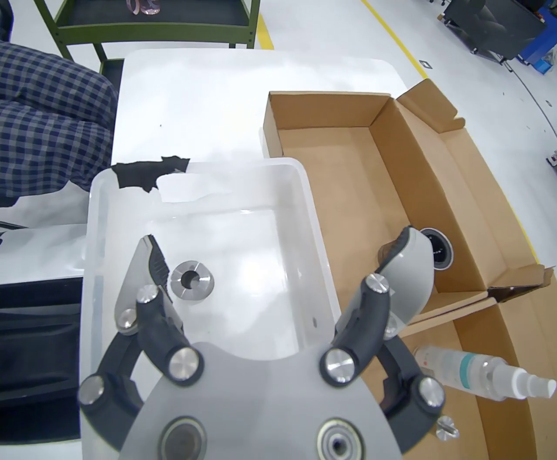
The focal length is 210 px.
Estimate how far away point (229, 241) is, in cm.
27.4
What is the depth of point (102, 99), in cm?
44.6
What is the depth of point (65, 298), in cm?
47.3
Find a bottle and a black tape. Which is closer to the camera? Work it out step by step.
Bottle: pixel (484, 376), depth ≈ 16.7 cm
Black tape: pixel (142, 174), depth ≈ 19.0 cm
Comparison: 16.7 < 19.0
Answer: bottle
